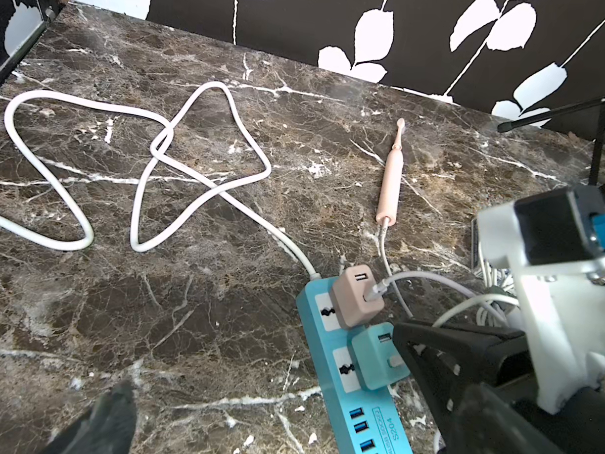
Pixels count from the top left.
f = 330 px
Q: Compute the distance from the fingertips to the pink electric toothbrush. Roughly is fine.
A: Around 16 inches.
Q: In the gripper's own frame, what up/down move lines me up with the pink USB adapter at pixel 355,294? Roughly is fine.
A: 4 inches down.
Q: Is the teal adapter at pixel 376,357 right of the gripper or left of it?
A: Right.
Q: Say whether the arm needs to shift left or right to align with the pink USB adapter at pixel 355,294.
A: Right.
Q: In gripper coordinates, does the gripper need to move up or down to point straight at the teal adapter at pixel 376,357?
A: Down.
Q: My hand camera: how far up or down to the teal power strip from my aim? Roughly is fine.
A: 7 inches down.
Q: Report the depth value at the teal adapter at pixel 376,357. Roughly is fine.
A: Around 10 inches.
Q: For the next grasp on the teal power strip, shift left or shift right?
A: Right.
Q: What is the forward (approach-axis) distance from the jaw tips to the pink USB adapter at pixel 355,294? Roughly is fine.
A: Around 6 inches.
